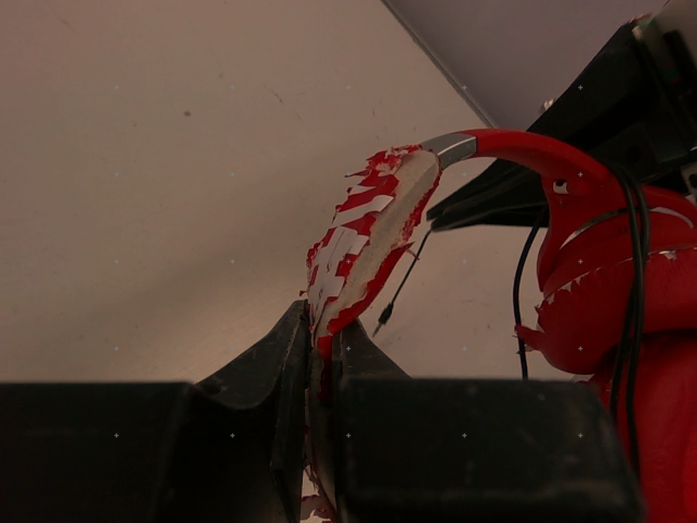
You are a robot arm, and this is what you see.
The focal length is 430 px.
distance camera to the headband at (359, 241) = 11.2 cm
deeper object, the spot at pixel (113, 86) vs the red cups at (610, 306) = The spot at pixel (113, 86)
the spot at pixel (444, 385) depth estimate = 3.4 cm
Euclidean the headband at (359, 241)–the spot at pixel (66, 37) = 50.4 cm
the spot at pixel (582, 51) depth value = 55.7 cm
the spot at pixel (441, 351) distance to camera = 44.9 cm
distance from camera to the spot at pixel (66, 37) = 44.7 cm
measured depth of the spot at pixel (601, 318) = 15.1 cm
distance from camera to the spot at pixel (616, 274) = 14.6 cm
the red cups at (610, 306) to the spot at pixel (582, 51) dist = 55.1 cm
